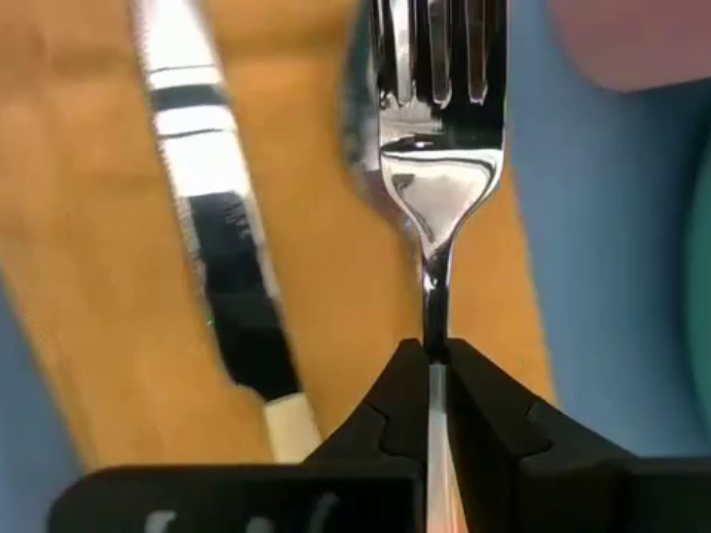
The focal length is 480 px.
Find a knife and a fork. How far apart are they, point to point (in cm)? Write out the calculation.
Knife: at (217, 236), depth ≈ 11.6 cm
Fork: at (434, 176), depth ≈ 10.0 cm
Offset across the image ≈ 5.2 cm
Depth offset = 11.6 - 10.0 = 1.6 cm
Total distance = √(offset across the image² + depth offset²) = √(5.2² + 1.6²) = 5.4 cm
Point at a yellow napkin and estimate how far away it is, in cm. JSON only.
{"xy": [70, 222], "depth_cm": 10.5}
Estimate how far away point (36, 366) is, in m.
0.106
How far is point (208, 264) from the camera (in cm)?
11.6
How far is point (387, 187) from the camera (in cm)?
10.0
